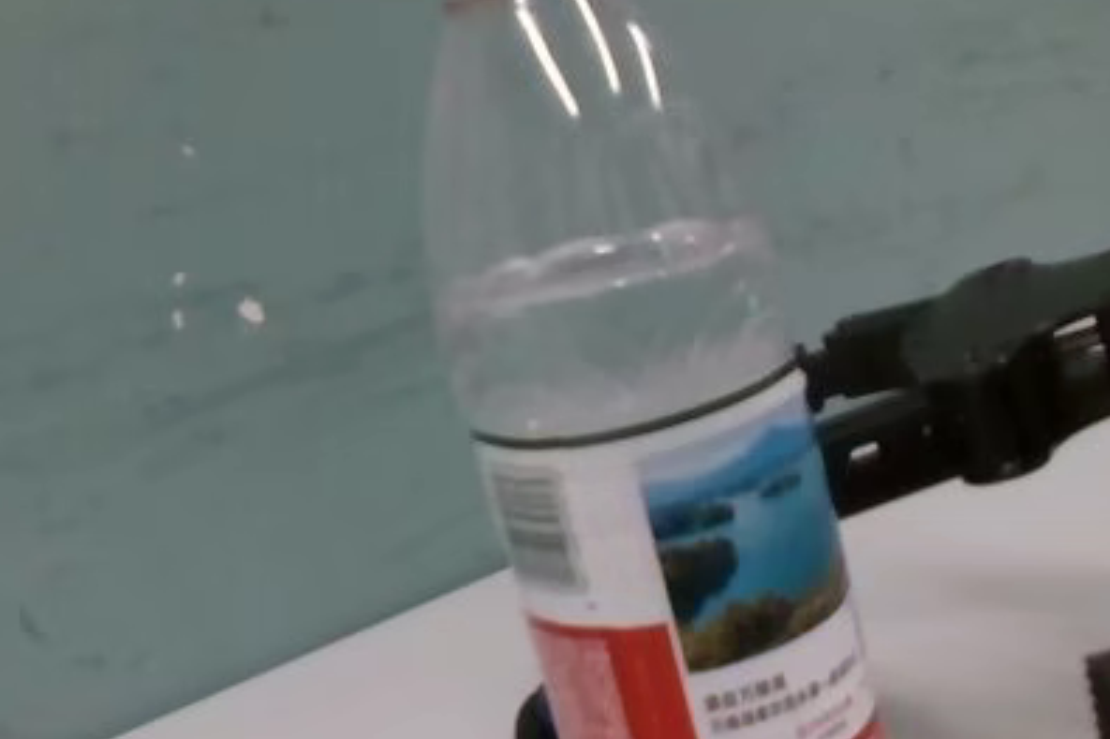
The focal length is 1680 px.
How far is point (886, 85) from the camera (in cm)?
69.3
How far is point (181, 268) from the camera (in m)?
0.57
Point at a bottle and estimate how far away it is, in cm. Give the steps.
Pixel: (619, 352)
Endpoints: (479, 454), (797, 363)
Span in pixels = sqrt((797 - 479)^2 + (454 - 363)^2) = 331 px
True span ≈ 5.9 cm
Depth = focal length * true span / span in pixels = 1680 * 5.9 / 331 = 29.9 cm
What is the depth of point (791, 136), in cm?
67.5
